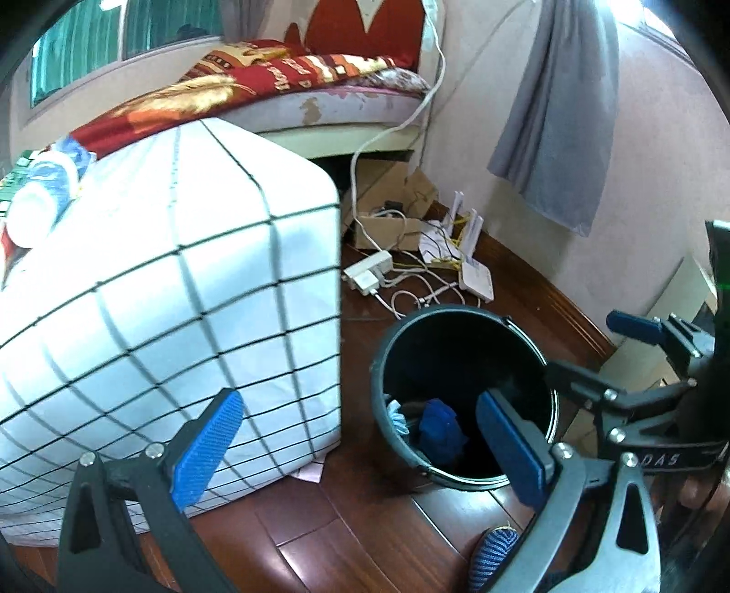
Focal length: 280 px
For this image, determine the depth of the bed at (346, 109).
a) 0.143 m b) 0.300 m c) 0.628 m d) 0.069 m
c)
Need depth of the grey cloth at (561, 127) from the camera.
a) 1.375 m b) 0.710 m c) 0.366 m
c)
How far off is the white grid-lined cloth at (173, 292) from whoever took this picture?
a) 0.108 m b) 0.058 m
a)
In this picture, how far from the camera is the surface at (504, 173)?
a) 0.555 m b) 0.294 m c) 0.082 m d) 0.155 m
a)
Find the distance between the surface at (456, 465) and the camera.
a) 0.270 m b) 0.173 m c) 0.421 m d) 0.111 m
c)
the depth at the surface at (353, 538)?
a) 0.514 m b) 0.337 m c) 1.196 m d) 0.784 m
b)
What's the range from the camera to the surface at (312, 117)?
a) 0.597 m b) 0.343 m
a)
Is the surface at (313, 385) or is the surface at (287, 166) the farther one from the camera?
a) the surface at (313, 385) b) the surface at (287, 166)
a)
